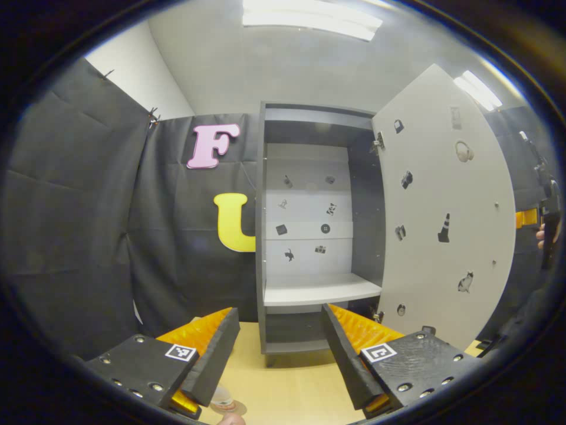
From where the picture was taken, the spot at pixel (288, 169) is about 796 mm away.
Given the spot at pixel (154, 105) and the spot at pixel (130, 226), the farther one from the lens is the spot at pixel (154, 105).
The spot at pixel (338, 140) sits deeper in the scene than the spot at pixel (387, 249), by 220 mm.
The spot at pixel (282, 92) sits 2057 mm from the camera.
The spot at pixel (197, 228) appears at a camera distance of 870 mm.
